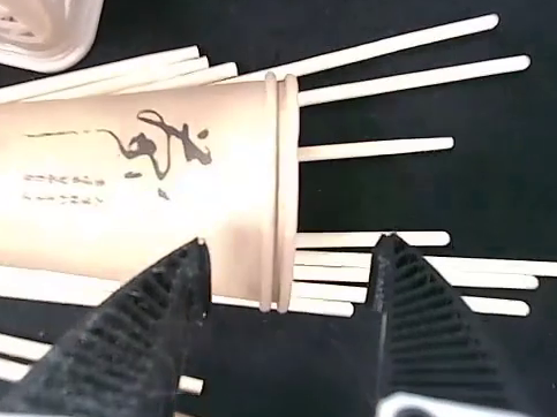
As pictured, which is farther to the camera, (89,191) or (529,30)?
(529,30)

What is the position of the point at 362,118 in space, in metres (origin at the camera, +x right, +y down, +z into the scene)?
(0.034, -0.036, 0.211)

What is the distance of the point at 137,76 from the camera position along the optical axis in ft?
0.637

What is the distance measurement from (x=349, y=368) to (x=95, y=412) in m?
0.145

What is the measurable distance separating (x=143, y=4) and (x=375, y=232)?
0.129m

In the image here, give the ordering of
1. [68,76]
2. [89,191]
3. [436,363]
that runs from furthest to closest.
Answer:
1. [68,76]
2. [89,191]
3. [436,363]

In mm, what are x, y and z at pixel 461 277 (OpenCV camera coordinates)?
(72, 27, 214)

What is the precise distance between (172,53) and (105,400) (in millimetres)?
143

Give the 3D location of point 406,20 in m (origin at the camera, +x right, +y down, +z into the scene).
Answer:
(0.052, -0.076, 0.213)

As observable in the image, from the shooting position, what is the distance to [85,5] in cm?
18.8

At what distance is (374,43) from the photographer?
21.0cm

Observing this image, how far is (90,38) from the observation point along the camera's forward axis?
0.639 ft

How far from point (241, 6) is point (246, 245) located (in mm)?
111

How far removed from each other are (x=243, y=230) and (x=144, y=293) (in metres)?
0.038

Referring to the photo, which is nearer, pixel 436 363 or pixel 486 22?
pixel 436 363

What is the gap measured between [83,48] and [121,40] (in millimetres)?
15

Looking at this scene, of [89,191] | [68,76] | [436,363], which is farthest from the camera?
[68,76]

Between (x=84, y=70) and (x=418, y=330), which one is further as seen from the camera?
(x=84, y=70)

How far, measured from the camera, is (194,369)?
0.204 meters

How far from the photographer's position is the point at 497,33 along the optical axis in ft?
0.713

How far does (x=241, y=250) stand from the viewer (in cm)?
14.3

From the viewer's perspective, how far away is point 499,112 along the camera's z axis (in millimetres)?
218

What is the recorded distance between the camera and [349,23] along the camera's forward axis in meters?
0.211
